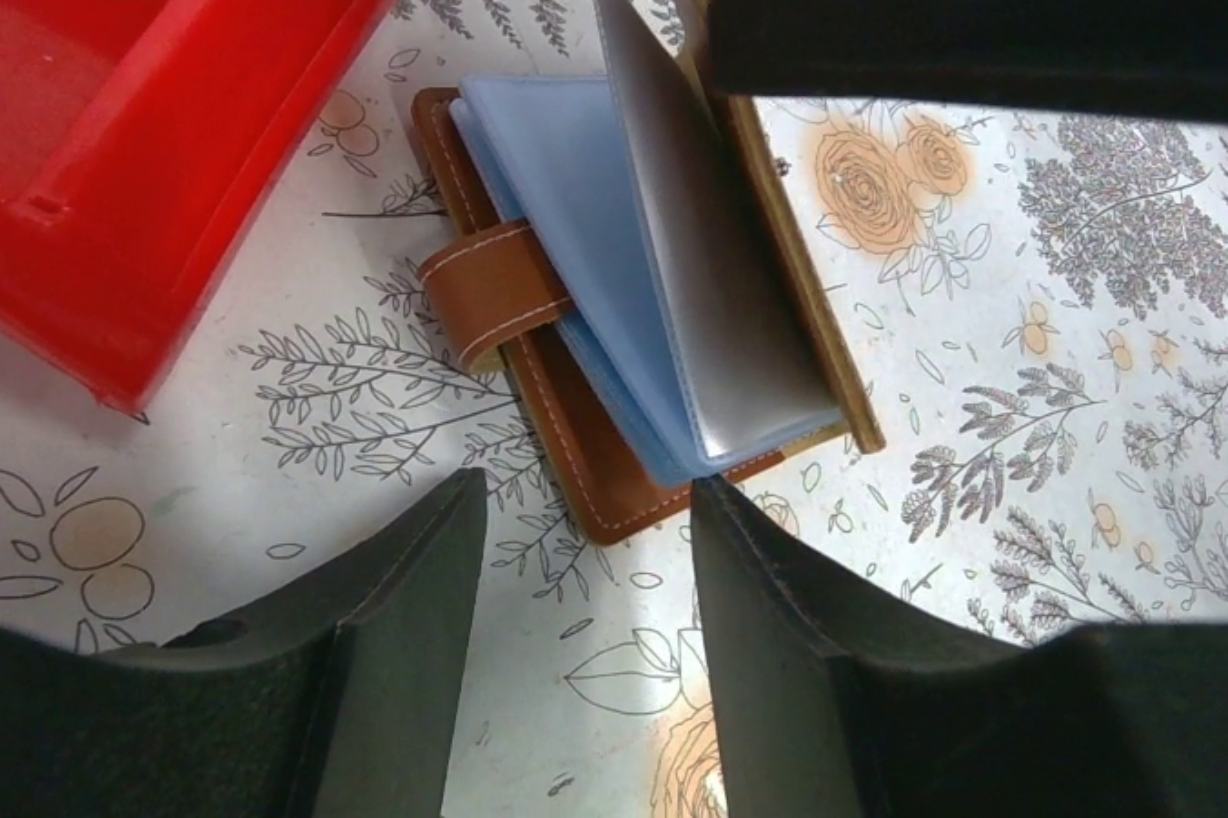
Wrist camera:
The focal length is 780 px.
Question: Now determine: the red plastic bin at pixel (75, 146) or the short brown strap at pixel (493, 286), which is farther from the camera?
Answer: the short brown strap

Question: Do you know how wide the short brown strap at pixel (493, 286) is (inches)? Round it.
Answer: 1 inch

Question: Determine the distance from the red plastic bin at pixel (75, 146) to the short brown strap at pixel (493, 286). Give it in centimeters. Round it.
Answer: 7 centimeters

